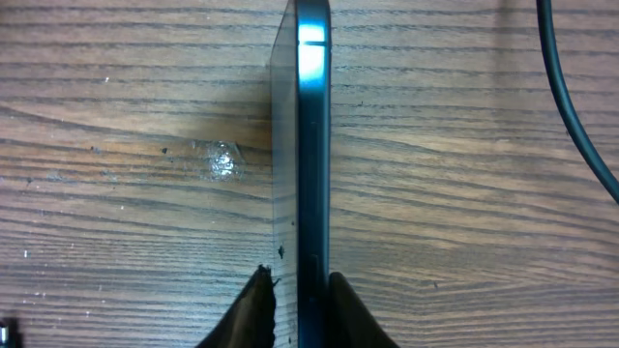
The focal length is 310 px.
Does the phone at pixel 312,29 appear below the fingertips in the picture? no
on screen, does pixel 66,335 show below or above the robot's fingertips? below
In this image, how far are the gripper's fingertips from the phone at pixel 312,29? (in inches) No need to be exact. 3 in
